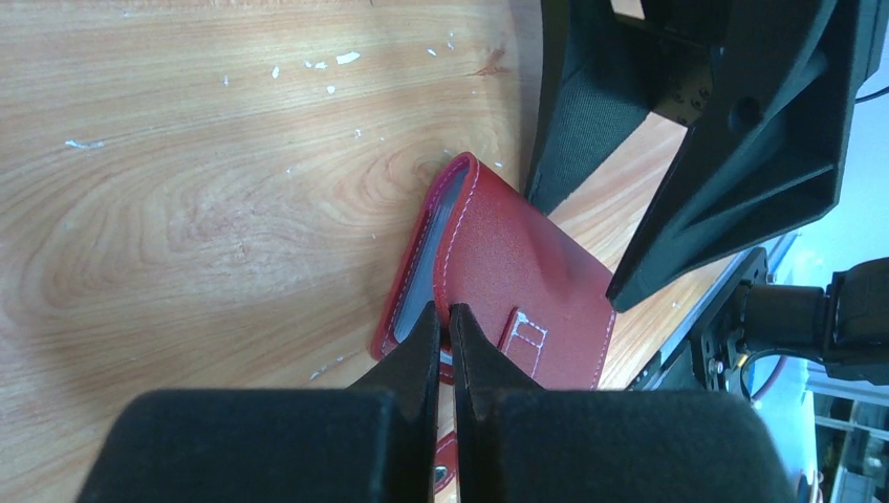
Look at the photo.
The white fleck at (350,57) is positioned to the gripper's left.
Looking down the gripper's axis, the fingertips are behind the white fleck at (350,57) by 6.6cm.
